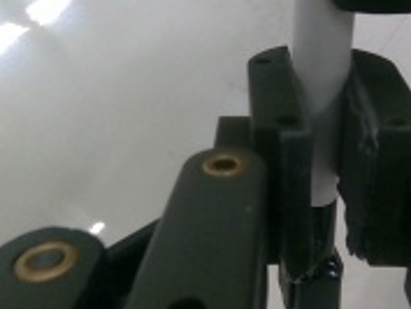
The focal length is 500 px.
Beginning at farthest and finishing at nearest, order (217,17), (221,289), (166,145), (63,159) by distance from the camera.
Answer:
(217,17) → (166,145) → (63,159) → (221,289)

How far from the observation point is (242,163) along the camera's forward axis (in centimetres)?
7.9

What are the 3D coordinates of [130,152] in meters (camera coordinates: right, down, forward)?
(-0.028, -0.001, 0.201)

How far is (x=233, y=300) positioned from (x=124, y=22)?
172 millimetres

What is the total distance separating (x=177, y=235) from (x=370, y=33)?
30.8 cm

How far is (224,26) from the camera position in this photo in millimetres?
236

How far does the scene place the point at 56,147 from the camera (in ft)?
0.613

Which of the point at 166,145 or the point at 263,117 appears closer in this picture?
the point at 263,117

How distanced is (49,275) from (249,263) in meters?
0.024

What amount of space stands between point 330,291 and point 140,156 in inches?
4.37

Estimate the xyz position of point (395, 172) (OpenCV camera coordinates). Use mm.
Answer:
(33, 3, 84)

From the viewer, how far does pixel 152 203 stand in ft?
0.661

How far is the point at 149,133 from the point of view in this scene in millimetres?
206

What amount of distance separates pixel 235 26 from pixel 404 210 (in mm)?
169

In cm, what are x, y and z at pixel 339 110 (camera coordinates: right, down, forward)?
(2.8, -0.9, 10.2)

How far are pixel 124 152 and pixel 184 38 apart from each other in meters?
0.059

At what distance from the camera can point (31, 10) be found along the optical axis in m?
0.190

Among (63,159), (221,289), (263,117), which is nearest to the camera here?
(221,289)

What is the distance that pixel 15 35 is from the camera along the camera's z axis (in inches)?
7.32

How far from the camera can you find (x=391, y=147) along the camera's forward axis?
82mm

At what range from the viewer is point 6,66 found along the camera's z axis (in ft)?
0.599

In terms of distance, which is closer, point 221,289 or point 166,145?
point 221,289
